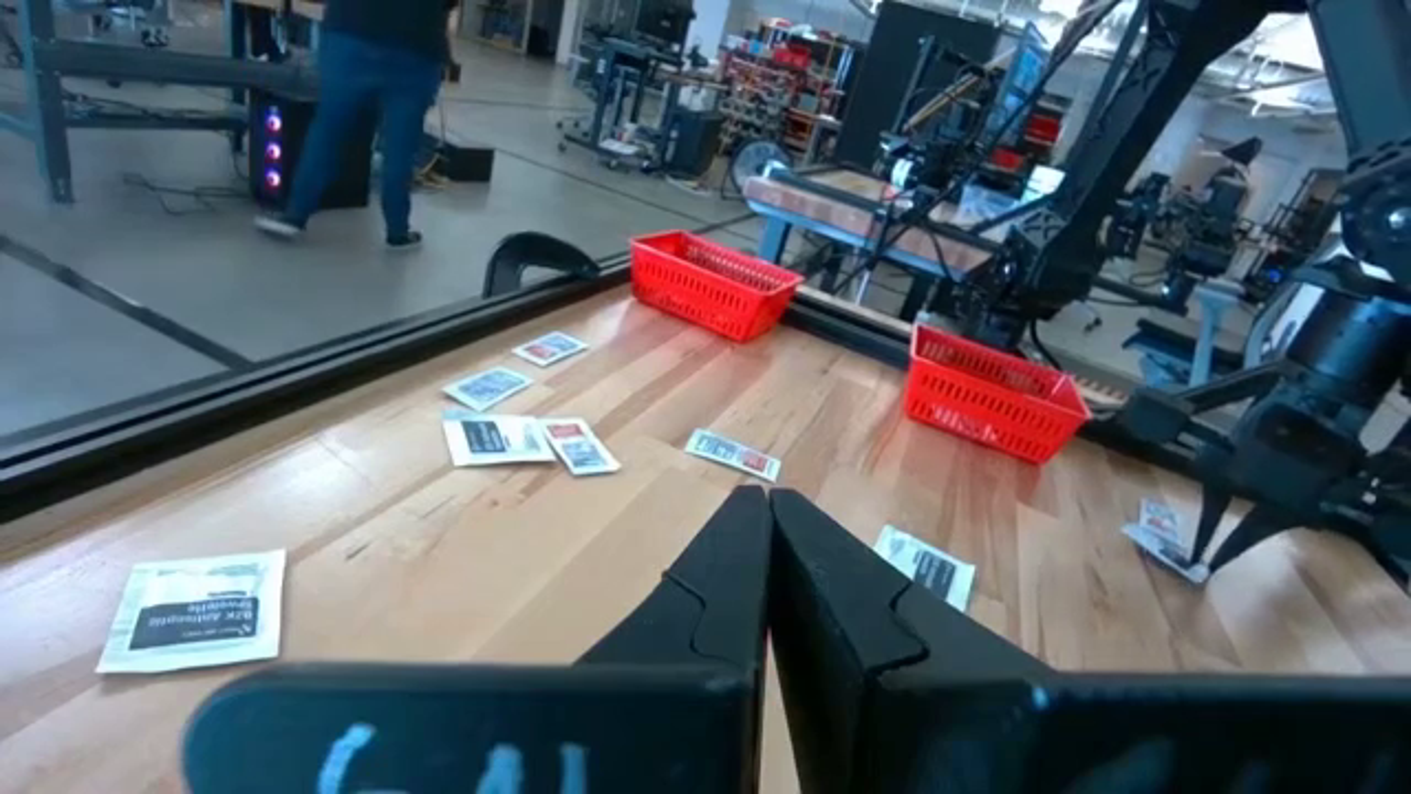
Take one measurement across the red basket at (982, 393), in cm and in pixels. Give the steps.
True span ≈ 13.8 cm
Edges: (910, 370), (1077, 427)
Span in pixels = √((1077 − 910)² + (427 − 370)²) = 176 px
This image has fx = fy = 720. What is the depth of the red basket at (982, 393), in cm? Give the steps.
Depth = focal length × true span ÷ span in pixels = 720 × 13.8 ÷ 176 = 56.5 cm
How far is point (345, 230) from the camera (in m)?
2.769
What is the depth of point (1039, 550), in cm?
46.1
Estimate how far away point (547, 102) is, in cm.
432.6
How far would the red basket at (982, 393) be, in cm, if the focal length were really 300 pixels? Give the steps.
Depth = focal length × true span ÷ span in pixels = 300 × 13.8 ÷ 176 = 23.5 cm
